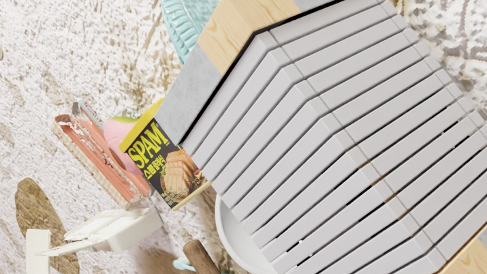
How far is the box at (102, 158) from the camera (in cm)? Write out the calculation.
Endpoints: (60, 114), (139, 204)
True span ~ 17.7 cm
Span in pixels = sqrt((139 - 60)**2 + (204 - 114)**2) = 120 px
Focal length ~ 620 px
Distance = focal length * true span / span in pixels = 620 * 17.7 / 120 = 91.5 cm
